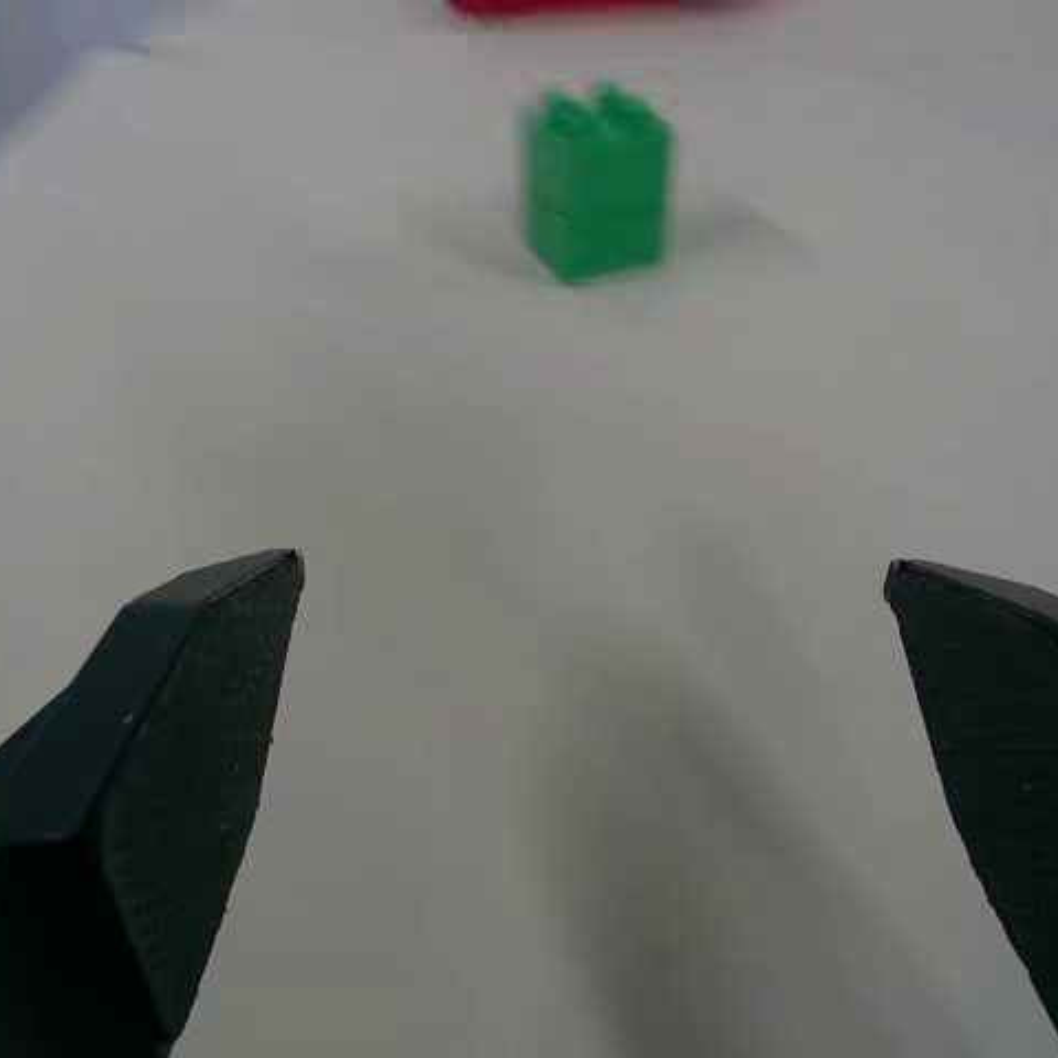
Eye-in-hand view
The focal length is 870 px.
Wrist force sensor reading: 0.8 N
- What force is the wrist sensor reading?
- The wrist force sensor reads 0.8 N.
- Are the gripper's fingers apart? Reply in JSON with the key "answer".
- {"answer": "yes"}
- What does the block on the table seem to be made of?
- Plastic, it seems
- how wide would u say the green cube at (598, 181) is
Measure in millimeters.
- Best guess: 46 millimeters.
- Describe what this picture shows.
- A pair of dark gripper fingers is open above a pale surface, with a small green block standing farther away and part of something red at the top edge.
